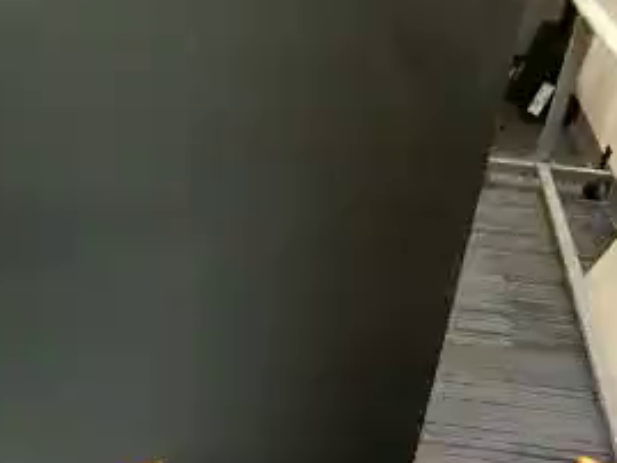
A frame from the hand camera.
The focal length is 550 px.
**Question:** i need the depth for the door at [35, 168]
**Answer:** approximately 50.4 cm

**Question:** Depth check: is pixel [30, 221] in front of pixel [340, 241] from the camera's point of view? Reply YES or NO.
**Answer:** YES

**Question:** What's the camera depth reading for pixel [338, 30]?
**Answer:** approximately 54.7 cm

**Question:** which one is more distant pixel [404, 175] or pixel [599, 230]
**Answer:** pixel [599, 230]

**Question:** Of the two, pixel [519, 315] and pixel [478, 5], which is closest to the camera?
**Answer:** pixel [478, 5]

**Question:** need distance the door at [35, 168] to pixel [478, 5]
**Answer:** approximately 44.3 cm

